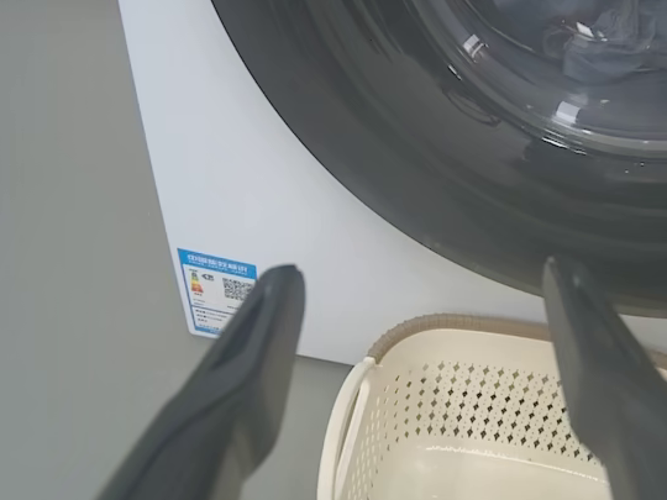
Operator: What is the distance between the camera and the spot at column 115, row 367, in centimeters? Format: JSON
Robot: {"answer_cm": 57.0}
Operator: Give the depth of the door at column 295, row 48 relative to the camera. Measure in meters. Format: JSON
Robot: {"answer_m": 0.317}
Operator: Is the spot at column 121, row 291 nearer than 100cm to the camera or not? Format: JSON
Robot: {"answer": true}
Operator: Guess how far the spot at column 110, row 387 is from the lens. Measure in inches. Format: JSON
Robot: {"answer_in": 21.9}
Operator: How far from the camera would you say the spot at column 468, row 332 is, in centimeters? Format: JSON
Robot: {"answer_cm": 44.3}
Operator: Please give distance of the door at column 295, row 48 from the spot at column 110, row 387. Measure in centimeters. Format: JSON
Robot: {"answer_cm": 36.3}
